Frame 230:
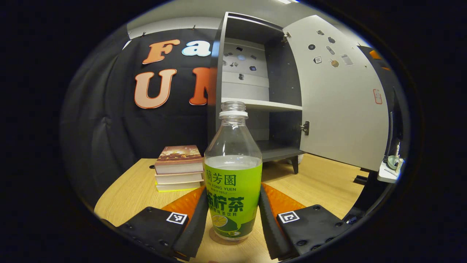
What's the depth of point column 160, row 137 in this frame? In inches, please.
Approx. 27.8 inches.
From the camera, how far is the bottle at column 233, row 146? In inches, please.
Approx. 4.0 inches.
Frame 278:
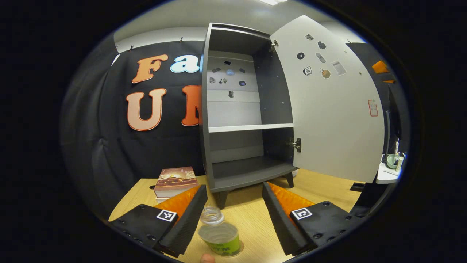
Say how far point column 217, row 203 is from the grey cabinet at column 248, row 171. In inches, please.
Approx. 8.1 inches.
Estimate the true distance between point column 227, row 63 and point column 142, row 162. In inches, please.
Approx. 40.0 inches.
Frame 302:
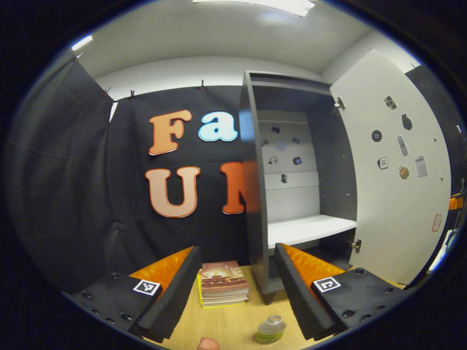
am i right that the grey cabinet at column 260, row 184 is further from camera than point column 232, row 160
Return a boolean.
False
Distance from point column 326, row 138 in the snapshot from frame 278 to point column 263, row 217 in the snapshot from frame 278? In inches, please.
Approx. 14.3 inches.
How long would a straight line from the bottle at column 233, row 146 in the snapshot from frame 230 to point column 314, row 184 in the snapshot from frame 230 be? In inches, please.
Approx. 18.6 inches.
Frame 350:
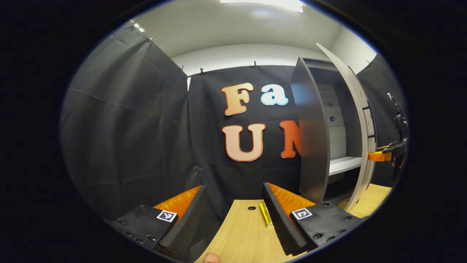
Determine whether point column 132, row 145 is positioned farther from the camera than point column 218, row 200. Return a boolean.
False
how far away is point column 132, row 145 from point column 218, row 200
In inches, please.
Approx. 34.8 inches.
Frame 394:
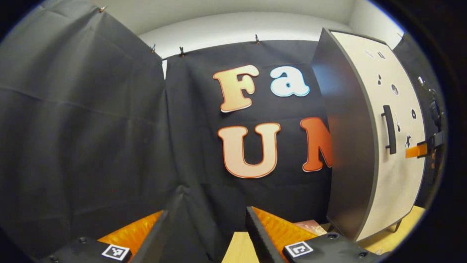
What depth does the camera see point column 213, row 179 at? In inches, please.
Approx. 35.7 inches.
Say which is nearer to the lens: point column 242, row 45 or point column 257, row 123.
Point column 257, row 123.
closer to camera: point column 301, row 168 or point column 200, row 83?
Point column 301, row 168.
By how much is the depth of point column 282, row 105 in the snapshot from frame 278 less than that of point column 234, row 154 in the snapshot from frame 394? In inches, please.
14.8 inches.
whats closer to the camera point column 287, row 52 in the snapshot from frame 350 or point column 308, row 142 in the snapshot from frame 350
Point column 308, row 142 in the snapshot from frame 350.
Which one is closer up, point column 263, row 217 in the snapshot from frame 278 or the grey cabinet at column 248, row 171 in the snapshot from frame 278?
Point column 263, row 217 in the snapshot from frame 278.
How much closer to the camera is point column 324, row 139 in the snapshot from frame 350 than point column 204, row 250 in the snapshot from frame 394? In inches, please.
16.7 inches.
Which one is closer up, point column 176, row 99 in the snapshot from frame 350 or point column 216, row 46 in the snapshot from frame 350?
Point column 176, row 99 in the snapshot from frame 350.
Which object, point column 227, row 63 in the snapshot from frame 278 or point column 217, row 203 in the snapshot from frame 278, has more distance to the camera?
Point column 227, row 63 in the snapshot from frame 278.
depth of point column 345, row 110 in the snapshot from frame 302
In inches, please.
Approx. 16.9 inches.
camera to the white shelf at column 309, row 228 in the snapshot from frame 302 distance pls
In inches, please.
Approx. 18.5 inches.
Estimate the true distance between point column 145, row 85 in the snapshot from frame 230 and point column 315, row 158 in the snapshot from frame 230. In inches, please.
Approx. 52.4 inches.
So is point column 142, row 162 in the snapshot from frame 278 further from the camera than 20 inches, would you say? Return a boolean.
True
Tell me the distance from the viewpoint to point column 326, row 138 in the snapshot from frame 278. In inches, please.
Approx. 11.2 inches.
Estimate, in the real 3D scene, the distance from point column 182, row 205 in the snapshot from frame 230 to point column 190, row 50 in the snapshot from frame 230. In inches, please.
Approx. 41.8 inches.
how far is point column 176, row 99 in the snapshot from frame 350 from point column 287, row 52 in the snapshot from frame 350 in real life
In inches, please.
Approx. 83.8 inches.
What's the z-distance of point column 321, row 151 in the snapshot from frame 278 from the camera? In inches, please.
Approx. 11.8 inches.
